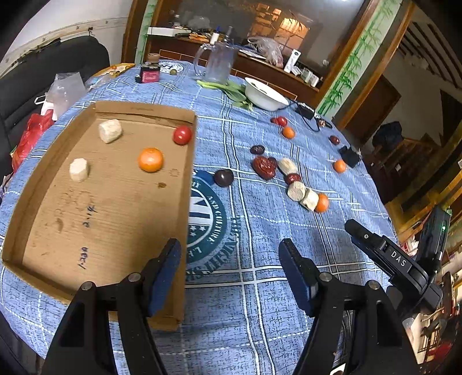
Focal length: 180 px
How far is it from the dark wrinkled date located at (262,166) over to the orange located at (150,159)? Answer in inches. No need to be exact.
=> approximately 7 inches
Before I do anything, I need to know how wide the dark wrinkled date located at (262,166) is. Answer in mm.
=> approximately 30 millimetres
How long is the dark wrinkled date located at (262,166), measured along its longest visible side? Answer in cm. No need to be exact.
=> approximately 4 centimetres
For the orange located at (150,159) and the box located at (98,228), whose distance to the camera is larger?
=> the orange
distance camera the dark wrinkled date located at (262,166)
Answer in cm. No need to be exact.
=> approximately 28 centimetres
